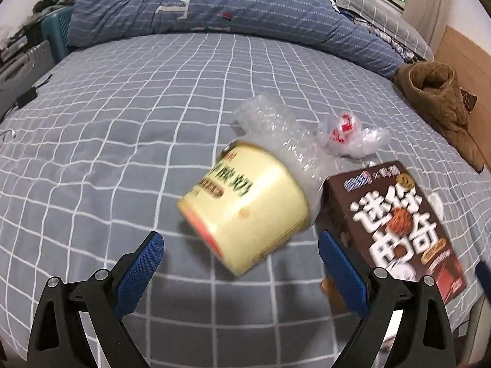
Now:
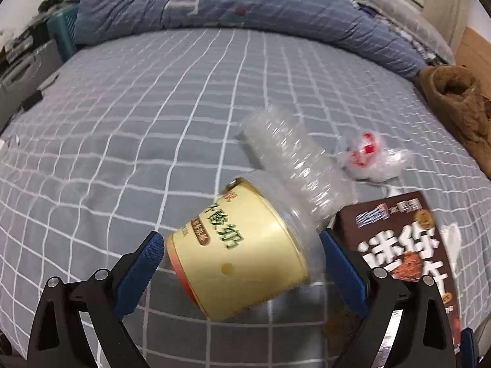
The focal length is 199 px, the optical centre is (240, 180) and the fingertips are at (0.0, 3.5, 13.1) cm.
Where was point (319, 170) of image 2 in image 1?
[304, 146]
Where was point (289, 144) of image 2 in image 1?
[277, 126]
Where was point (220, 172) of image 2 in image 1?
[215, 149]
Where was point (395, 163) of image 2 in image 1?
[372, 140]
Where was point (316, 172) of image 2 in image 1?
[302, 148]
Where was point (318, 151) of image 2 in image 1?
[303, 132]
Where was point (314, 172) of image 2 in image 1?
[300, 148]
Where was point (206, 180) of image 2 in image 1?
[203, 155]
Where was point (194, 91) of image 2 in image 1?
[188, 85]
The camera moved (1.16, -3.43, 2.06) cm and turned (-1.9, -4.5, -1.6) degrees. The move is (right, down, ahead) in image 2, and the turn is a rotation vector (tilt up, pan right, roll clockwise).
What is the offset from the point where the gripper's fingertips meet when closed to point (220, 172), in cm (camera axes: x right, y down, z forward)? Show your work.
Match in image 1: (215, 149)
Lens distortion: small
Without the rotation = (215, 149) rotated by (1.9, 4.5, 1.6) degrees = (232, 142)
Shift in y = 142 - 172 = -30 px
Pixels from centre = 142 - 180 = -38 px
Depth = (focal length * move down - pixels from centre * move ahead) / shift = (199 * (-3.43) - (-38) * 2.06) / (-30) = (-682.57 - (-78.28)) / (-30) = -604.29 / (-30) = 20.1 cm
Right of the camera = (x - centre x) * depth / focal length = (220 - 240) * 20.1 / 199 = -2.0 cm
Down from the camera = (y - centre y) * depth / focal length = (172 - 180) * 20.1 / 199 = -0.8 cm
Offset = (right, down, depth) - fingertips = (-2.0, -0.8, 20.1) - (0.0, 3.5, 13.1) = (-2.0, -4.3, 7.0) cm
Would closing now pinch that exact spot? no
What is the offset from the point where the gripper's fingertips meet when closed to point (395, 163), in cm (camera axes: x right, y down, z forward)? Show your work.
Match in image 1: (372, 140)
Lens distortion: too large to triangulate
Depth by eye: about 18.3 cm
Right of the camera: about 18.4 cm
Down from the camera: about -2.0 cm
Offset = (right, down, depth) - fingertips = (18.4, -2.0, 18.3) - (0.0, 3.5, 13.1) = (18.4, -5.5, 5.2) cm
Would closing now pinch that exact spot? no
